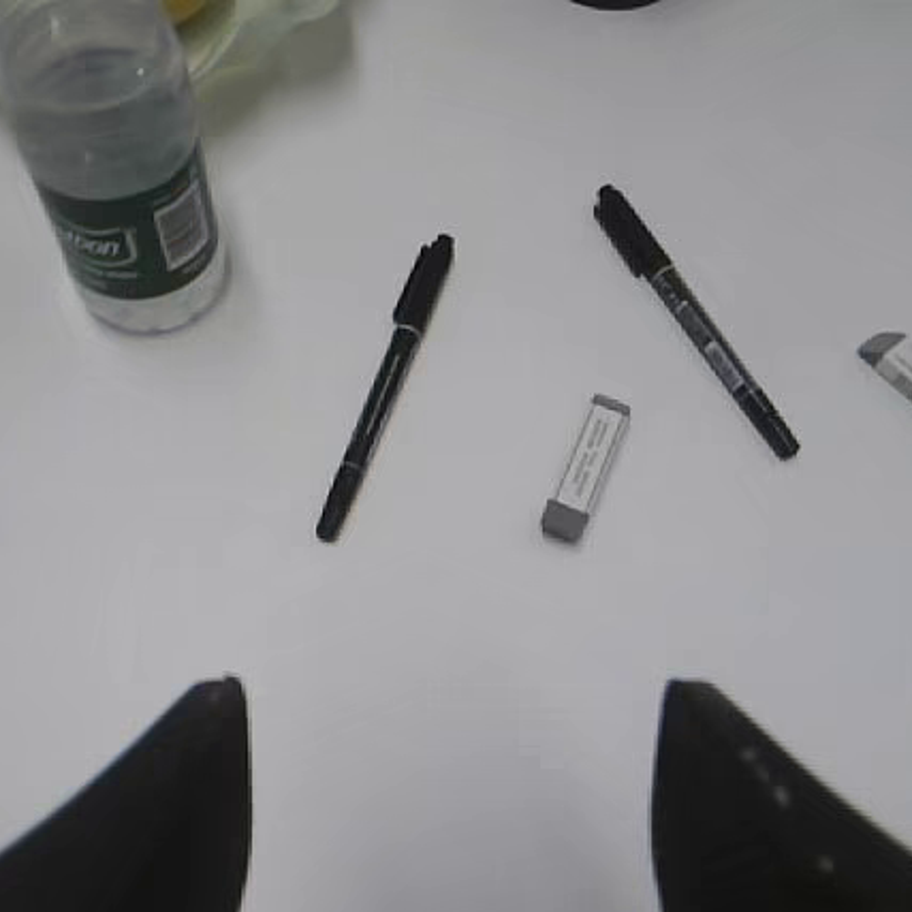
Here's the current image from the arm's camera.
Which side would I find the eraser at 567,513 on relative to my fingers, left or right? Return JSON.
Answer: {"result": "right"}
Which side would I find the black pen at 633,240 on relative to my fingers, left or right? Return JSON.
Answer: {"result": "right"}
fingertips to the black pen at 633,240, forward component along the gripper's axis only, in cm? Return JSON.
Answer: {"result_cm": 33.9}
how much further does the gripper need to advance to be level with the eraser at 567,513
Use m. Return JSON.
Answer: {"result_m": 0.241}
